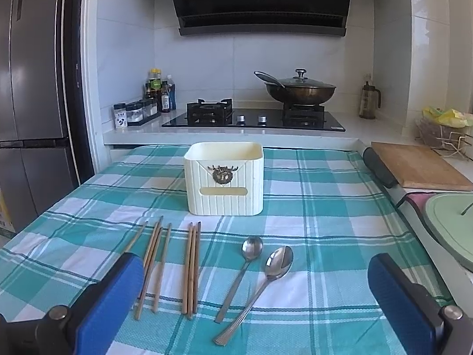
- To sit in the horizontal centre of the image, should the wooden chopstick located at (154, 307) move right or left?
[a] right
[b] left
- [a]
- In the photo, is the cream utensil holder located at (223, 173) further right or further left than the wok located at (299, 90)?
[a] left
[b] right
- [a]
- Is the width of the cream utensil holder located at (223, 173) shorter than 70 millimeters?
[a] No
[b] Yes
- [a]
